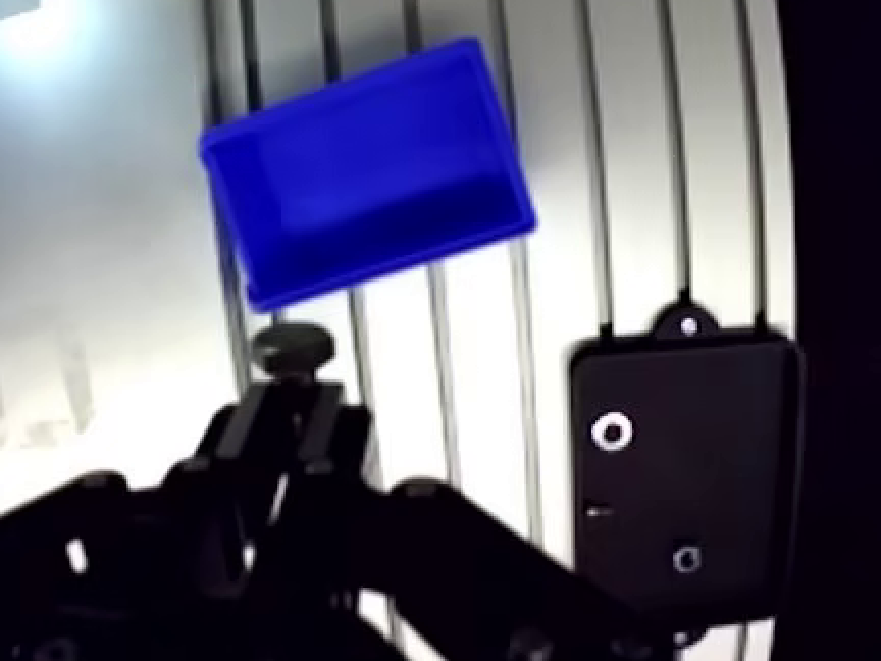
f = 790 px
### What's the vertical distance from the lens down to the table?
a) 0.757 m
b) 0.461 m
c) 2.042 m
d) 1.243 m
b)

